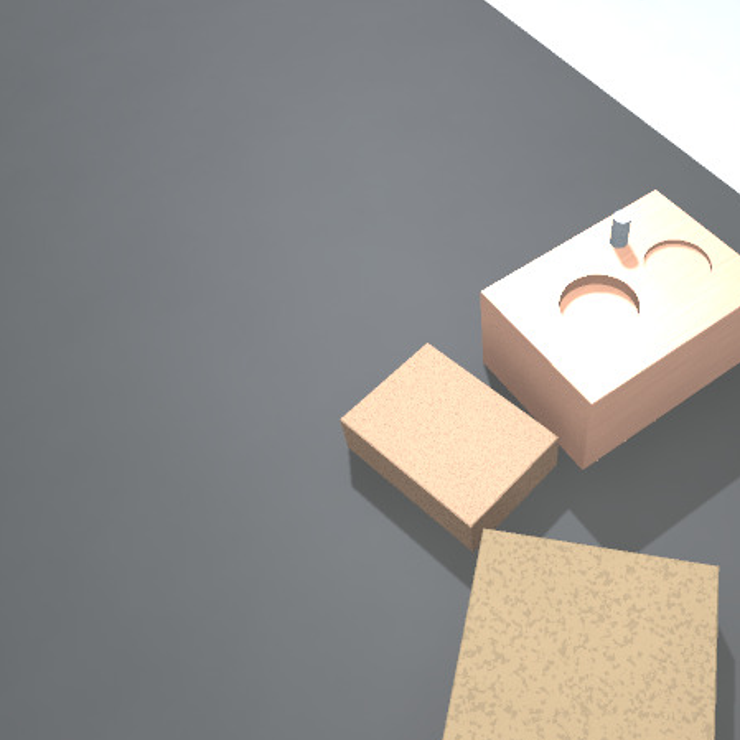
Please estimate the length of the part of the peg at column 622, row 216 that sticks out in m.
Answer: 0.022
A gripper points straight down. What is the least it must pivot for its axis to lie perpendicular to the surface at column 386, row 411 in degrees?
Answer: 0
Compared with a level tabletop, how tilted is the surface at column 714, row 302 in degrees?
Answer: 0
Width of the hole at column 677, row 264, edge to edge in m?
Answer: 0.040
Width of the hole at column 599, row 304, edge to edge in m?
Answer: 0.047
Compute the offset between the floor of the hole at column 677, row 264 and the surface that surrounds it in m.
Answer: 0.003
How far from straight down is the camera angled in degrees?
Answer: 36
